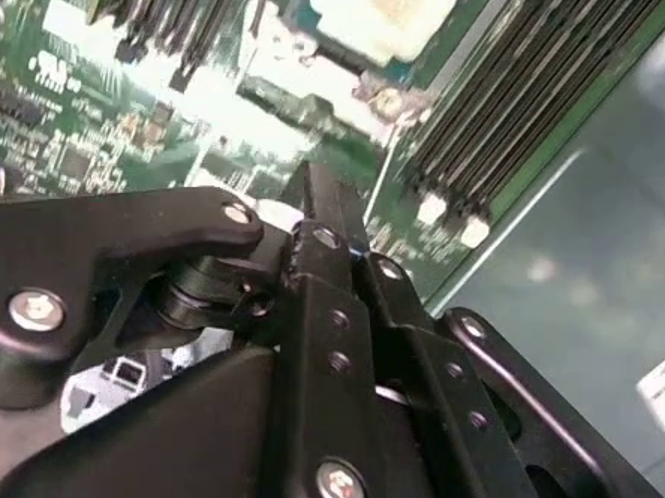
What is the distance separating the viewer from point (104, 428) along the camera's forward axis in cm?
6.5

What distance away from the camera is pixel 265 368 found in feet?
0.28

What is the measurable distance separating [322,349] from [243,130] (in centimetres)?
16.0

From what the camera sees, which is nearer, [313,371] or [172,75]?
[313,371]

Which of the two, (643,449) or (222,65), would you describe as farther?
(222,65)

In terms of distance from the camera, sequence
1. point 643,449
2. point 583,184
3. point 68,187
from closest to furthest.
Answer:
point 643,449
point 583,184
point 68,187

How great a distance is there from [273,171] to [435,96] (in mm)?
69

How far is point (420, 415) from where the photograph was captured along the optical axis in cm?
9.4

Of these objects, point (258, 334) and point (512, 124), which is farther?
point (512, 124)

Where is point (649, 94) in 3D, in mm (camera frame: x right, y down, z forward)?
(108, -53, 210)

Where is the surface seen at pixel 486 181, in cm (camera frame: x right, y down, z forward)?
(6.0, -2.7, 24.1)

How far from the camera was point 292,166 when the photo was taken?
0.24 metres

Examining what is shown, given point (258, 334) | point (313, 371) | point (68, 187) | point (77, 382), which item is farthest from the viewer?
point (68, 187)

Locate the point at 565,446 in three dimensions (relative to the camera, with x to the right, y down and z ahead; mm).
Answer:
(41, 35, 109)

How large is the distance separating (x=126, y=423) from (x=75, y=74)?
188 mm

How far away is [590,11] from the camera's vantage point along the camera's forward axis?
0.680ft

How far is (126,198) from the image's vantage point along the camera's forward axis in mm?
100

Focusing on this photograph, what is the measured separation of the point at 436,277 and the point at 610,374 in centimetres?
10.5

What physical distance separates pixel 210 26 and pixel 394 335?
0.480ft

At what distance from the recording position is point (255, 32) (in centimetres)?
20.6

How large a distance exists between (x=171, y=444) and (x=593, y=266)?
0.537ft

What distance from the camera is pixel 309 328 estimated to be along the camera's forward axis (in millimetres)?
89

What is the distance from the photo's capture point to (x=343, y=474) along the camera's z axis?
0.219 feet
